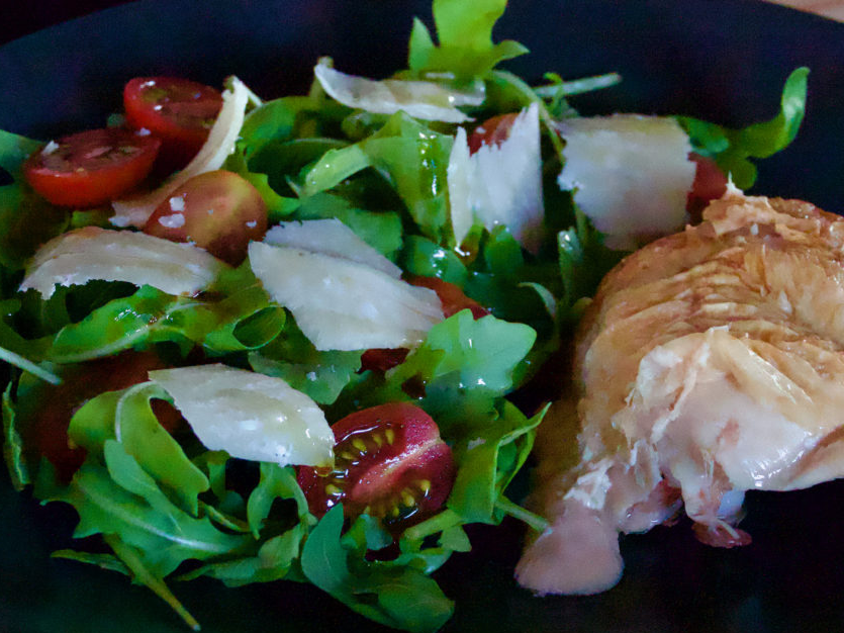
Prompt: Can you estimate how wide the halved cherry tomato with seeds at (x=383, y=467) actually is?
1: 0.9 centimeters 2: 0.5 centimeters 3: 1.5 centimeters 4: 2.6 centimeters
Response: 4

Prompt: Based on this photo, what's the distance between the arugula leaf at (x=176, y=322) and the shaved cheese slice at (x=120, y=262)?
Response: 1.7 centimeters

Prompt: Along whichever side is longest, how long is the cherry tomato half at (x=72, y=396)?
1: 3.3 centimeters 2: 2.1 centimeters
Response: 1

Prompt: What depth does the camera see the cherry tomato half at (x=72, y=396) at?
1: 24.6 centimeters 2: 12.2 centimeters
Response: 1

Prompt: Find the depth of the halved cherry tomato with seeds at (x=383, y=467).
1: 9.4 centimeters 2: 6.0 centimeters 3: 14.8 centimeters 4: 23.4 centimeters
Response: 4

